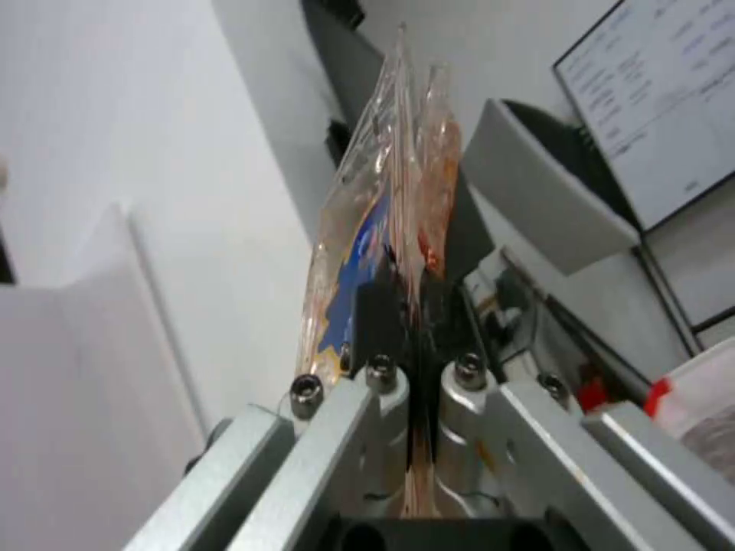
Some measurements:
Prompt: I want to know how far the point at x=44, y=448 is from the camera. A rough figure will do.
Response: 0.93 metres

Prompt: Next, the distance between the point at x=136, y=94 and the plastic wrapper seen at x=399, y=229. A rough figure will do.
Response: 1.25 metres

Prompt: Tell me how far into the scene the plastic wrapper seen at x=399, y=229 sits, measured from the camera. A rough figure will do.
Response: 0.13 metres

Prompt: How much further from the camera does the point at x=654, y=152 appear to be than the point at x=78, y=170? A rough figure will do.
Response: 0.84 metres

